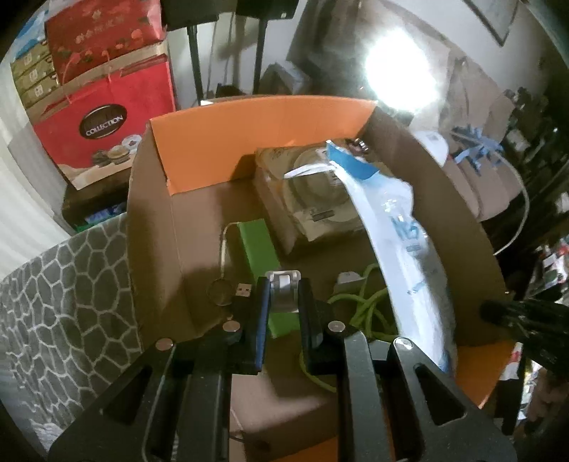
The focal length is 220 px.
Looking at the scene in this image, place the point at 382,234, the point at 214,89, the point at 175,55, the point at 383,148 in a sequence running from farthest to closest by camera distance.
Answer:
the point at 214,89 > the point at 175,55 > the point at 383,148 > the point at 382,234

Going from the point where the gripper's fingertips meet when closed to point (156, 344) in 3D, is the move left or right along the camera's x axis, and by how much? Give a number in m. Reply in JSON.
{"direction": "left", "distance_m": 0.046}

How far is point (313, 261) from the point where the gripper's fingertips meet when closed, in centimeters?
7.7

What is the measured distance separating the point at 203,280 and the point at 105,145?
43.4cm

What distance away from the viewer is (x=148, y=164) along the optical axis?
0.446 feet

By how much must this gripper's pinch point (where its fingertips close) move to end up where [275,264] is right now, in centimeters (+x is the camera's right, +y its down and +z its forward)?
(-0.5, -0.8, 3.7)

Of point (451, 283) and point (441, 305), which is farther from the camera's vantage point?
point (451, 283)

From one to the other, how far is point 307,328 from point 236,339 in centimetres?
2.7

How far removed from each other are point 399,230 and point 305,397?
0.15 metres

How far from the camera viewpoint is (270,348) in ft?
0.52

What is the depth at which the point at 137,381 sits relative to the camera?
4.7cm

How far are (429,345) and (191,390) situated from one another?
0.407 ft

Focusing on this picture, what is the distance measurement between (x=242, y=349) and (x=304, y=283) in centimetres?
5.3

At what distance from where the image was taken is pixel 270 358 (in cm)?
15.4

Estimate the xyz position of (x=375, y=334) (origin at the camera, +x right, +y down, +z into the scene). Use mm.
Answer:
(80, 90, 161)

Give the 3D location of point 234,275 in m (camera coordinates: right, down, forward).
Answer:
(-0.041, 0.039, 0.182)

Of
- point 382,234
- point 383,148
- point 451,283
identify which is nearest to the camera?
point 382,234

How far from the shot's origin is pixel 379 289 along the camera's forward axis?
19.6 centimetres

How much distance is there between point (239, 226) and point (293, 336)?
0.10 metres

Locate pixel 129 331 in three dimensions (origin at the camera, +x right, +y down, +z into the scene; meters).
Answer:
(-0.134, 0.090, 0.144)

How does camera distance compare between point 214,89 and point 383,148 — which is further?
point 214,89

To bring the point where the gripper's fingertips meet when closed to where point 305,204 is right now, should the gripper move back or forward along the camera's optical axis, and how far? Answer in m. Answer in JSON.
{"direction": "forward", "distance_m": 0.037}

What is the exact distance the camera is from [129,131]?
359 mm

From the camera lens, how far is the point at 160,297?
0.11 metres

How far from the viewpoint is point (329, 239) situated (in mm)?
179

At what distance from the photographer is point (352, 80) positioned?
461mm

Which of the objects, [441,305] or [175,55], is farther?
[175,55]
